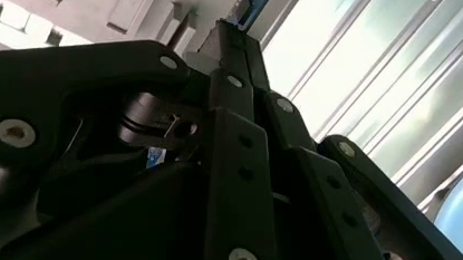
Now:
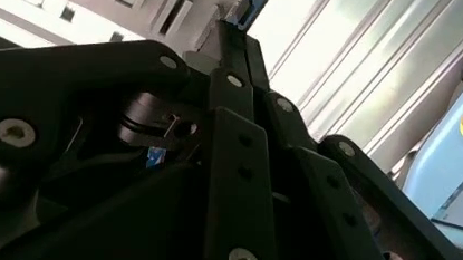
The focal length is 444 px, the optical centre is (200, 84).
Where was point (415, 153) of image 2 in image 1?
[448, 190]
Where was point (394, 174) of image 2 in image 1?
[418, 212]
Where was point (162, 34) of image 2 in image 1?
hidden
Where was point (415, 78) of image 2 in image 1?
[446, 110]
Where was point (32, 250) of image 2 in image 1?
on the gripper
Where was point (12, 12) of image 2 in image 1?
out of view
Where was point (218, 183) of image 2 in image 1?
on the gripper
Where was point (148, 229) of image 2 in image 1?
on the gripper
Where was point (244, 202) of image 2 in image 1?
on the gripper
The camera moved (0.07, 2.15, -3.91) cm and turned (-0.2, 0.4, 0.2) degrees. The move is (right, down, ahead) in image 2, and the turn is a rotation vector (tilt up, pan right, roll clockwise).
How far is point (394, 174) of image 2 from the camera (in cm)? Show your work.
Match in image 1: (418, 212)
Lens distortion: small
With the camera's turn undone = (418, 212) rotated by (0.2, -0.4, -0.2) degrees = (414, 209)
Shift in y = 209 - 174 = 35 px
Pixels from centre = 209 - 84 = 125 px
Depth = (focal length · move down - pixels from centre · move ahead) / shift = (444 · 2.15 - 125 · (-3.91)) / 35 = (954.6 - (-488.75)) / 35 = 1443.35 / 35 = 41.2 cm
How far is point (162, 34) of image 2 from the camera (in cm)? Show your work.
Match in image 1: hidden, so can't triangulate
Estimated depth ≈ 30.4 cm
